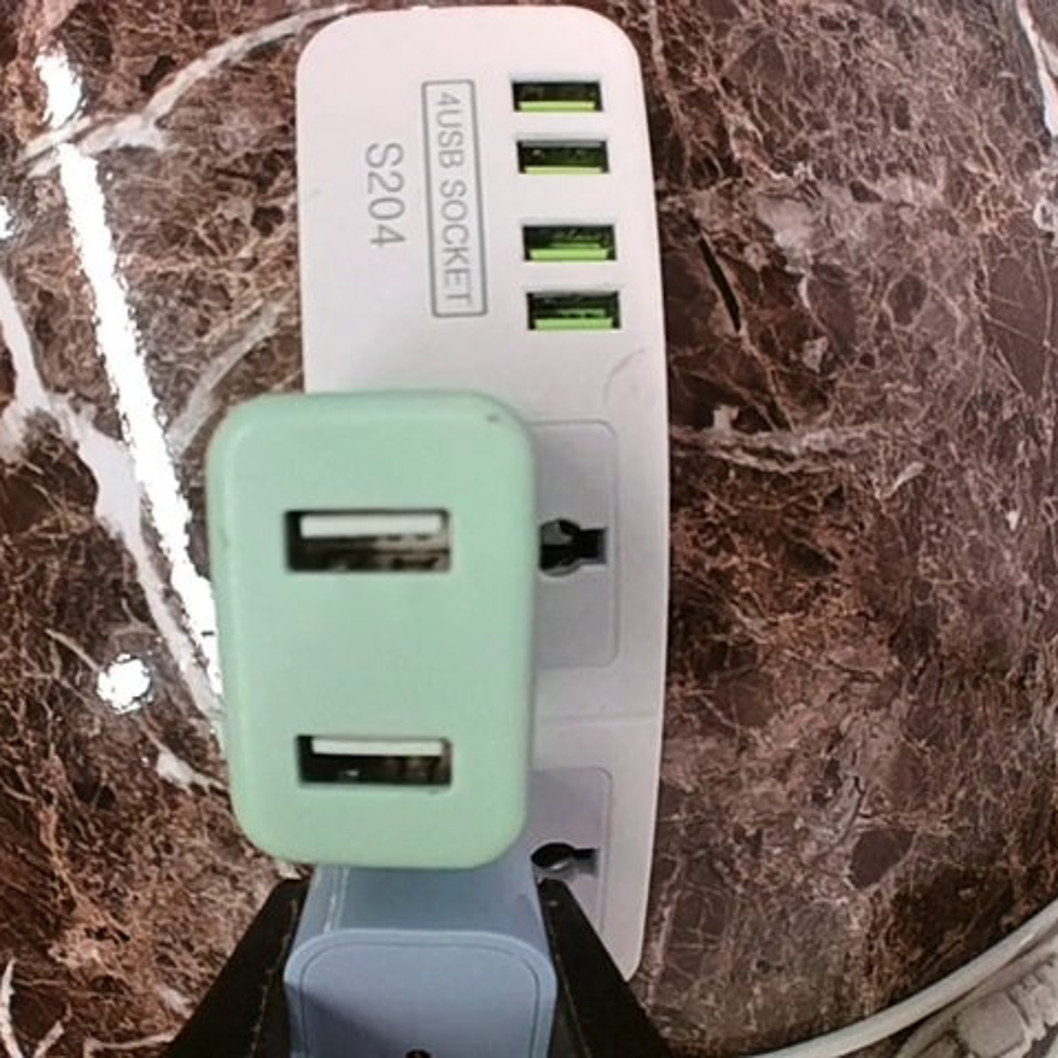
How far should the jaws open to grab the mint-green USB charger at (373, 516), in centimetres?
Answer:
2.4 cm
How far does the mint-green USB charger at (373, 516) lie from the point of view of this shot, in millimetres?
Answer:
Its depth is about 55 mm.
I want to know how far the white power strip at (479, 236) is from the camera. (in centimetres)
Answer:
Looks like 9.4 cm.
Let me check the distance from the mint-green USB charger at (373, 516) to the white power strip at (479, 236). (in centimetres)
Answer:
Roughly 5.5 cm in a straight line.
